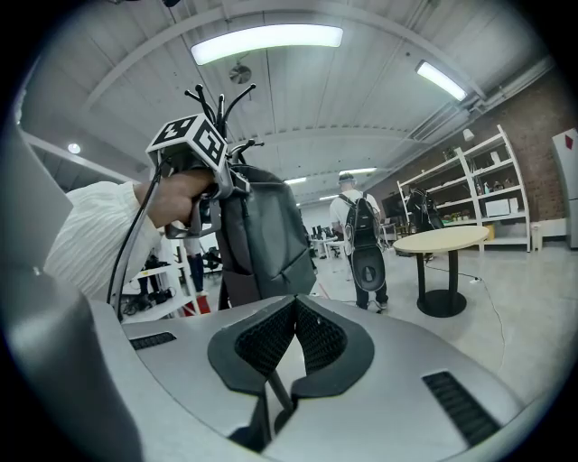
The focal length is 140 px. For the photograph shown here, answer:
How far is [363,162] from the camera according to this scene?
3.268 metres

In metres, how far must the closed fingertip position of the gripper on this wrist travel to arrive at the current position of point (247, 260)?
0.113

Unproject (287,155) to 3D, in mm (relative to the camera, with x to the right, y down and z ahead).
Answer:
(-154, -1532, 2545)

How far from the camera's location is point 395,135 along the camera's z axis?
6.517 ft

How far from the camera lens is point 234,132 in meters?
1.642

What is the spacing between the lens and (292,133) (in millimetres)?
1895

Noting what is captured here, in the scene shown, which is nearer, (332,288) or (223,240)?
(223,240)

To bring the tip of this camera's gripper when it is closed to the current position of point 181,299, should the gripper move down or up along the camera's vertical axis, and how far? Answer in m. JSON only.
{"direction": "down", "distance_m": 0.696}

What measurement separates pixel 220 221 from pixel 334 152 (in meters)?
3.149

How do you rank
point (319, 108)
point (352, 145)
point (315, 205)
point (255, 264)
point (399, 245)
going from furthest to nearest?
point (315, 205) → point (352, 145) → point (319, 108) → point (399, 245) → point (255, 264)

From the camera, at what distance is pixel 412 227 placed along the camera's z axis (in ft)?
9.356

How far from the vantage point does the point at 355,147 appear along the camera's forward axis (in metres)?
2.524

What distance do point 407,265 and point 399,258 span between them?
1.767 feet

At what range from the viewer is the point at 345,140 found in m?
2.259

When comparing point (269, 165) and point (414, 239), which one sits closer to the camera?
point (414, 239)

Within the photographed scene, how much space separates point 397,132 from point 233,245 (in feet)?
11.330

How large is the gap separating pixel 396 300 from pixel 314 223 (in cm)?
327.4

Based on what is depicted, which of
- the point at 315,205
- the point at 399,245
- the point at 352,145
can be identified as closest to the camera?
the point at 399,245

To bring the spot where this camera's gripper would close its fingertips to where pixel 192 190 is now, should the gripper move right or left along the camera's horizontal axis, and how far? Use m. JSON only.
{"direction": "left", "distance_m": 0.112}

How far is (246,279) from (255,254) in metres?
0.043

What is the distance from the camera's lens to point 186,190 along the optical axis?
126 mm

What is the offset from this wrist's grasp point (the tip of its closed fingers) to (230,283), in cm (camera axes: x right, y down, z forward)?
(-10.4, 3.8, 10.6)

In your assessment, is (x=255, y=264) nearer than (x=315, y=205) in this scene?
Yes

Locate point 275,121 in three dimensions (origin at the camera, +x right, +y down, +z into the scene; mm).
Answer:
(-291, -1578, 1630)

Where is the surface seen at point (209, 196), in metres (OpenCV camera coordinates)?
(-0.108, -0.044, 0.153)

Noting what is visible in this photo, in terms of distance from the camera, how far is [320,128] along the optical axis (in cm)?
191.0

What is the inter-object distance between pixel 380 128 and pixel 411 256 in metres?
2.670
